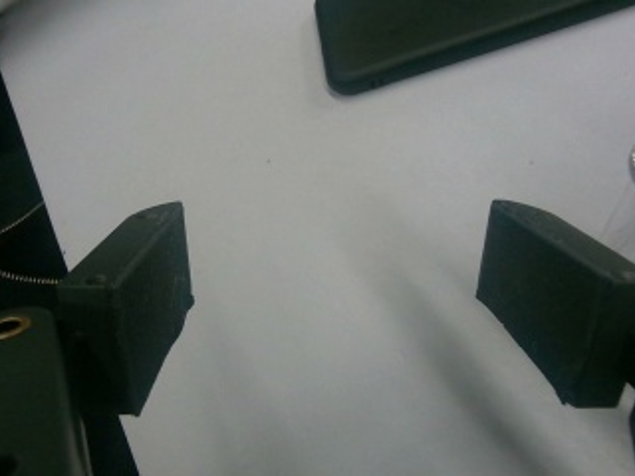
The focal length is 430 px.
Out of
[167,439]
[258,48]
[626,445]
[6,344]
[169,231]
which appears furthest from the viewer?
[258,48]

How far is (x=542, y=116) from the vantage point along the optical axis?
0.565 feet

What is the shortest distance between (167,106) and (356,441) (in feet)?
0.680

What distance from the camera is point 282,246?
0.182 metres

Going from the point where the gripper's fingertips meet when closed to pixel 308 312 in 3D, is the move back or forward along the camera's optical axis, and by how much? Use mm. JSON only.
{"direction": "forward", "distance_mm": 53}

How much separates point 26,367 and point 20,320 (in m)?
0.013

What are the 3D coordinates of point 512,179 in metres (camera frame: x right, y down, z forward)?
(0.073, -0.022, 0.164)

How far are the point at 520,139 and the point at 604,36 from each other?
0.060 metres

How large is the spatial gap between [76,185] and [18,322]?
0.657ft

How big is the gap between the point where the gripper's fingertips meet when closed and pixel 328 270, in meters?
0.059

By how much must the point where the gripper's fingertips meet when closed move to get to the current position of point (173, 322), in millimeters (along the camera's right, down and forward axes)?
(-37, 12, -20)

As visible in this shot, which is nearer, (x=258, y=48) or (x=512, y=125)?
(x=512, y=125)

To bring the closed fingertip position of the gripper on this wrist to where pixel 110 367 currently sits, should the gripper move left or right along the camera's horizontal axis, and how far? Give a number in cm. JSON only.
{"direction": "left", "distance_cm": 4.1}

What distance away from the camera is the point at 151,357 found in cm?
8.1

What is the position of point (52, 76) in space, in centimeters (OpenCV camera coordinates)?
(-19.5, -11.9, 31.0)

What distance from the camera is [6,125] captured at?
0.324 metres

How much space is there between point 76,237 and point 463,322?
0.196 meters

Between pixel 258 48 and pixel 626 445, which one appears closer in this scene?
pixel 626 445

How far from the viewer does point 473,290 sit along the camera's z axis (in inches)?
5.91

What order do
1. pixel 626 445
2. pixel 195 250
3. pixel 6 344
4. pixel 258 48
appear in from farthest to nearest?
1. pixel 258 48
2. pixel 195 250
3. pixel 626 445
4. pixel 6 344

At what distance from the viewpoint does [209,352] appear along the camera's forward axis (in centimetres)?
17.1

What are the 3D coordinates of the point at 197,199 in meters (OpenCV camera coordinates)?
(-0.059, -0.019, 0.210)

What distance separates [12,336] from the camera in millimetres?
67

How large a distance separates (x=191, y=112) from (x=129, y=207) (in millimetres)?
64

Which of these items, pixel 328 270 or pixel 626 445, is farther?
pixel 328 270

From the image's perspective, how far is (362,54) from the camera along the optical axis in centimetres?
20.5

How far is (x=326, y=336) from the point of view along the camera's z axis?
0.521 feet
